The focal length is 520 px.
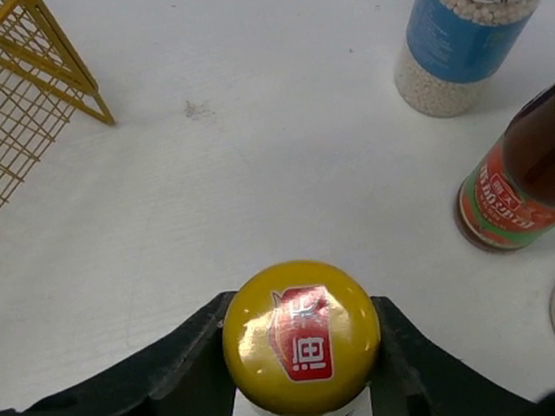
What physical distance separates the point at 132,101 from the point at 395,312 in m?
0.26

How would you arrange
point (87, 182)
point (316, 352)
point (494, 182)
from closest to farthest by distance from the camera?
point (316, 352)
point (494, 182)
point (87, 182)

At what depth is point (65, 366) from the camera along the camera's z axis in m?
0.29

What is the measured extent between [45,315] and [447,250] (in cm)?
23.1

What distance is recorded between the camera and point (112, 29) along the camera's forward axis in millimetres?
358

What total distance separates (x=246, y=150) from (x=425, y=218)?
11.5 cm

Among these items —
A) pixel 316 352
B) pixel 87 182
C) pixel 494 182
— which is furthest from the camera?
pixel 87 182

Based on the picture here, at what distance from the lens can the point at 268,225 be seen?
30.8cm

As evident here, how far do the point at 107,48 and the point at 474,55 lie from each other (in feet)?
0.75

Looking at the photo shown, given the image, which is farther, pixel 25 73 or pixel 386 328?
pixel 25 73

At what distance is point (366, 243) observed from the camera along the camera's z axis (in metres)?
0.30

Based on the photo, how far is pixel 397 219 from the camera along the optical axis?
0.30 m

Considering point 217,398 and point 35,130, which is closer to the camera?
point 217,398

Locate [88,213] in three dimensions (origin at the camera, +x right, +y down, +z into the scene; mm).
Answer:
(-110, 4, 316)

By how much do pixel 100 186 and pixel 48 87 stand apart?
0.07 m

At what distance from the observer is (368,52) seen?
34.4 cm

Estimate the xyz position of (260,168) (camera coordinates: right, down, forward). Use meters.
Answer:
(-0.010, -0.024, 0.320)

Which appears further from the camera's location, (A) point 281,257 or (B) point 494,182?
(A) point 281,257

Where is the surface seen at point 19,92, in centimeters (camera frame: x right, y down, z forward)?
(-16.0, -7.2, 34.4)

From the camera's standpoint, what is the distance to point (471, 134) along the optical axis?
1.052ft

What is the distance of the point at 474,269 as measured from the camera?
11.52 inches

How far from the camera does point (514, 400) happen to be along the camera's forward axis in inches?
2.82

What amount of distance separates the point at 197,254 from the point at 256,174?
2.33 inches
